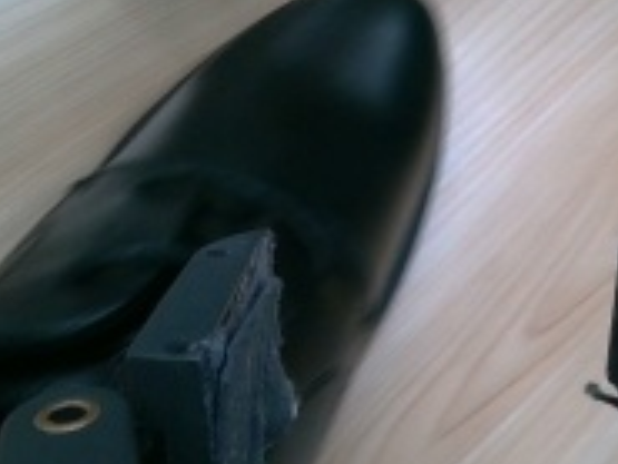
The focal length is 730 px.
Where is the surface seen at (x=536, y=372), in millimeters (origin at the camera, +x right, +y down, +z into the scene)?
(78, 48, 241)

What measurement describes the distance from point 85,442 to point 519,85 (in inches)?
10.24

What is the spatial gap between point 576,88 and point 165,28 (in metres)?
0.165

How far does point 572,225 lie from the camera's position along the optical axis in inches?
10.51

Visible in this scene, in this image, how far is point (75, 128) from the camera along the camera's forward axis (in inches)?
10.33

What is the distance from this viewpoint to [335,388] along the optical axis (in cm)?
23.2

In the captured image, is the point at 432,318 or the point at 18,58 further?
the point at 18,58

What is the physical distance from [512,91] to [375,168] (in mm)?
93

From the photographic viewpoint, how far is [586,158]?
0.281 metres

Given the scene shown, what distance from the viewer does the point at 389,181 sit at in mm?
235

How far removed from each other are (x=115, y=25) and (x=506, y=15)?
0.158 metres

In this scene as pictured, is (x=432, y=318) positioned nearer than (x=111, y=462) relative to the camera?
No

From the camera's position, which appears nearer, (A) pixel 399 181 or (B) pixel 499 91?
(A) pixel 399 181

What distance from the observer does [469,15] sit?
305mm

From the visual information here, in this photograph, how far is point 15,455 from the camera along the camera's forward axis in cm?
6.7

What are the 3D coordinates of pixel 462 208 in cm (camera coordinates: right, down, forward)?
(5.7, -0.9, 26.5)

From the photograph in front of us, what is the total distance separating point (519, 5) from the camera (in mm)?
311
